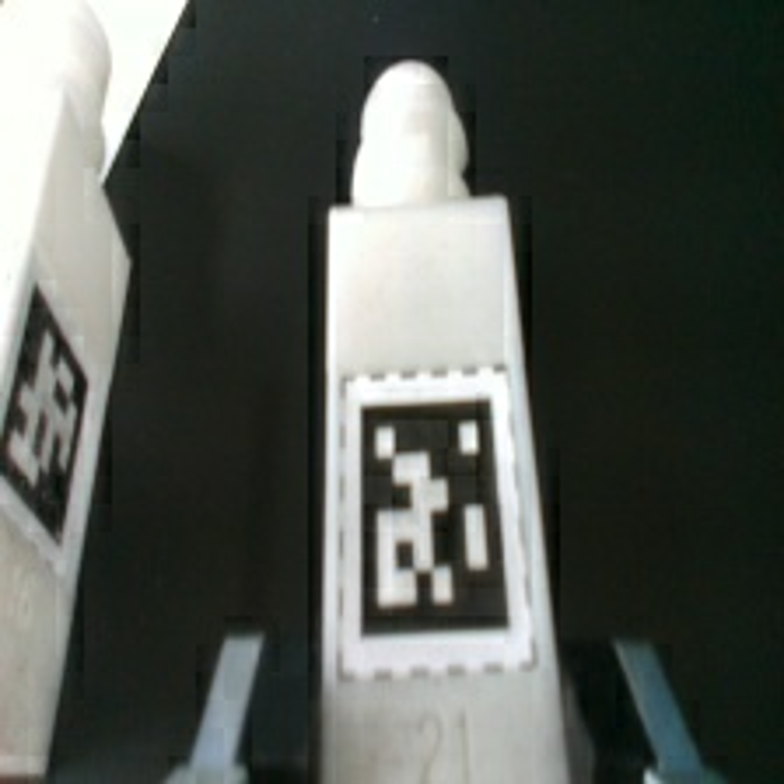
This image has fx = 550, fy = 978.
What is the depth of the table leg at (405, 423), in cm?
8.1
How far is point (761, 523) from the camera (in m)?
0.107
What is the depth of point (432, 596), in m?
0.073
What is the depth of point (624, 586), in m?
0.103
